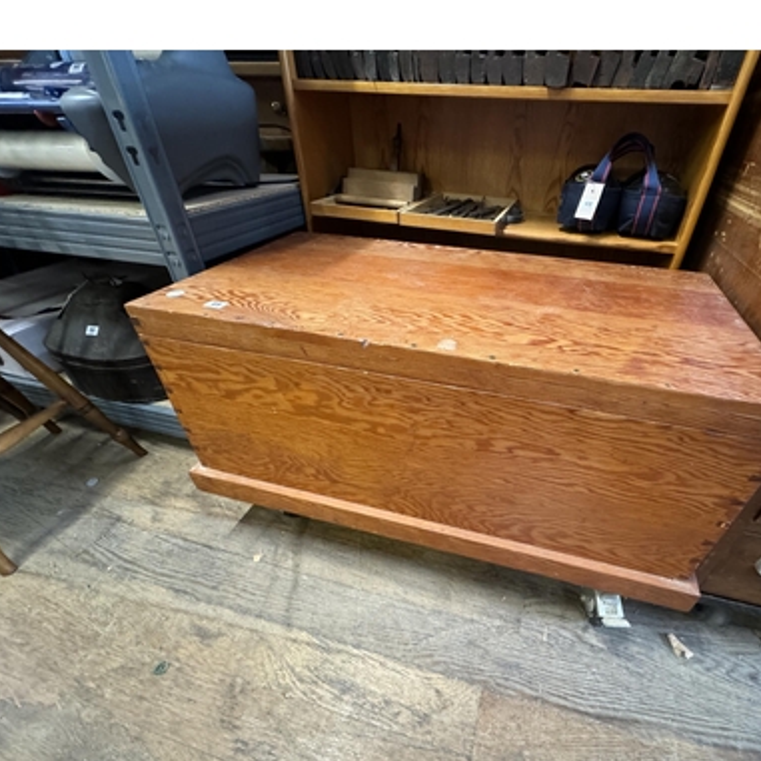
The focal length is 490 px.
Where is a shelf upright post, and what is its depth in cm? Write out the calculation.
Pixel: (144, 156)
Edge pixels: (106, 50), (190, 274)
Size in the image = sqrt((190 - 106)^2 + (274 - 50)^2) = 239 px
True size: about 39.4 cm
Distance from the camera = focal length * true size / size in the image = 490 * 39.4 / 239 = 80.8 cm
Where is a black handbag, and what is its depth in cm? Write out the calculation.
Pixel: (648, 196)
Edge pixels: (634, 134), (658, 240)
Size in the image = sqrt((658 - 634)^2 + (240 - 134)^2) = 109 px
True size: about 22.7 cm
Distance from the camera = focal length * true size / size in the image = 490 * 22.7 / 109 = 102.0 cm
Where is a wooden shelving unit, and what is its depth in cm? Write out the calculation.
Pixel: (504, 148)
Edge pixels: (296, 144), (720, 156)
Size in the image = sqrt((720 - 296)^2 + (156 - 144)^2) = 424 px
True size: about 101.9 cm
Distance from the camera = focal length * true size / size in the image = 490 * 101.9 / 424 = 117.8 cm
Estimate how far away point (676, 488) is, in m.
0.730
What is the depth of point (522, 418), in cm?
72.9
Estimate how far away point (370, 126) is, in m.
1.268
